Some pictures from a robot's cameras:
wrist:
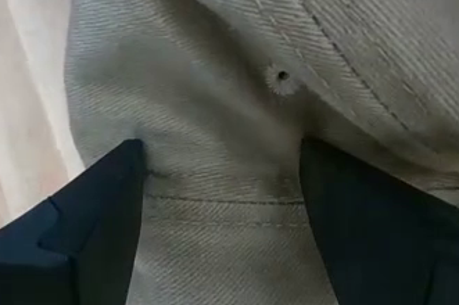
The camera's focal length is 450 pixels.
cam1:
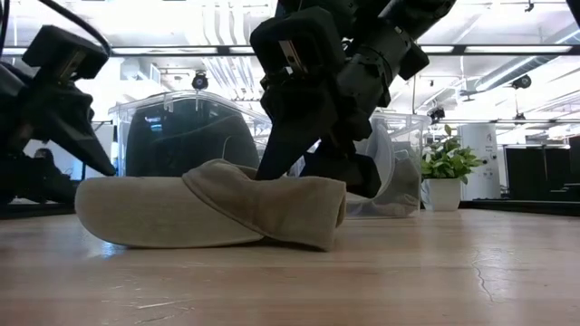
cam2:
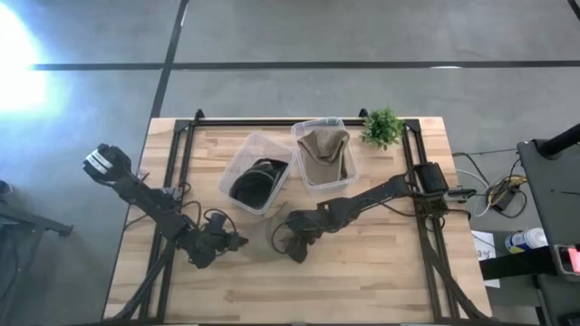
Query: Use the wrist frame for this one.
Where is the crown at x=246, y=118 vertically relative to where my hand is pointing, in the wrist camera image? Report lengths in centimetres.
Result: That's 1.2 centimetres up, gripper frame.
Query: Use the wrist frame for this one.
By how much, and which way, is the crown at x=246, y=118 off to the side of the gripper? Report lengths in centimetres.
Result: 0.3 centimetres to the right.
